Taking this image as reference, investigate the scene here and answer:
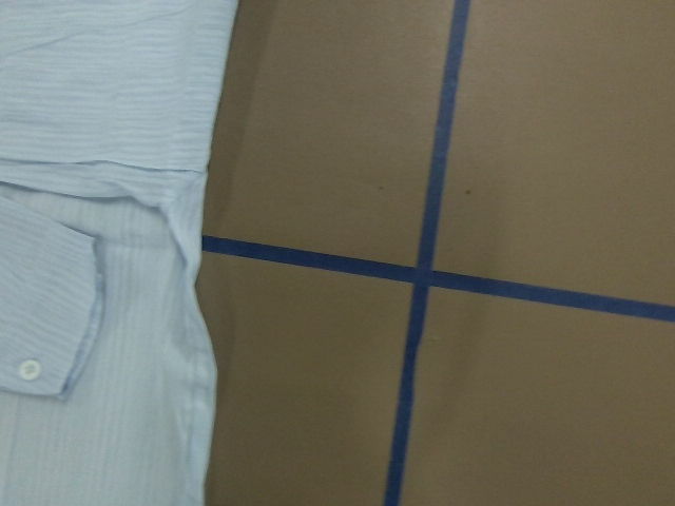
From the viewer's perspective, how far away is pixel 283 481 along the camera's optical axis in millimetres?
298

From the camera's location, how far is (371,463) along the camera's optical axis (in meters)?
0.30

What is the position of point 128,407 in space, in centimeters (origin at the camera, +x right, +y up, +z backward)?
(-13.1, -9.7, -30.4)

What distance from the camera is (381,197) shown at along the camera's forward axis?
1.004 feet

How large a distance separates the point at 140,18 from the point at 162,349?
21.3cm

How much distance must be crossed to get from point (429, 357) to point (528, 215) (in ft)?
0.35

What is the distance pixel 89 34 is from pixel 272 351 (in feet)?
0.78

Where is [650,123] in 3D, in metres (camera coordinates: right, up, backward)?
(0.194, 0.080, -0.303)

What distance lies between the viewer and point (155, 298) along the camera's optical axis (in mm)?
304

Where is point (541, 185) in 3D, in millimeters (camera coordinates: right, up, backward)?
(126, 41, -303)

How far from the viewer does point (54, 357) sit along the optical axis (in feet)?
1.00

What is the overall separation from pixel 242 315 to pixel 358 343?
0.244 feet

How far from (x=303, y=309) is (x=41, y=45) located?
24.3 cm

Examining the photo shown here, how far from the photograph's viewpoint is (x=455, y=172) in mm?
305

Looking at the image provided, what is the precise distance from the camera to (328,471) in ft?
0.98

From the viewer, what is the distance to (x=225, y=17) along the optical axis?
0.992 ft

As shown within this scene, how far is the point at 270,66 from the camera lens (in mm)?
314

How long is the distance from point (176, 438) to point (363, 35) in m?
0.28
